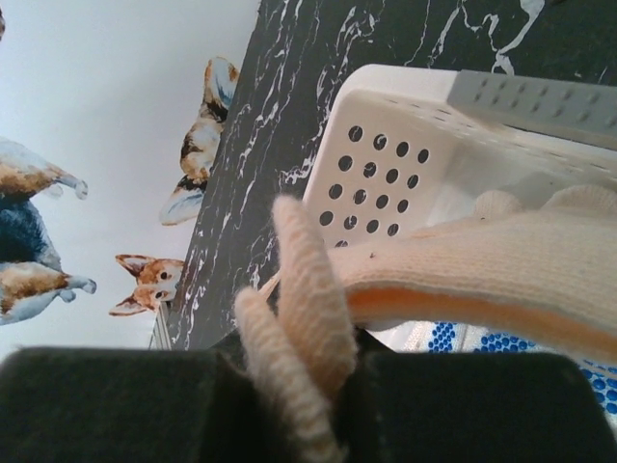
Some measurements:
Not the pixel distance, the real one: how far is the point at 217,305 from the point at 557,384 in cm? 50.1
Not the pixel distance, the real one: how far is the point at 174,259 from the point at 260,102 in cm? 39.1
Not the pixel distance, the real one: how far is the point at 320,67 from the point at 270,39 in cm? 13.6
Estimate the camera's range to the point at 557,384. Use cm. 3.1
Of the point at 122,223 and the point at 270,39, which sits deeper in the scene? point at 122,223
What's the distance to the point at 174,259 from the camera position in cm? 71.7
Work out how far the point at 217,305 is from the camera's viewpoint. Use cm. 50.5
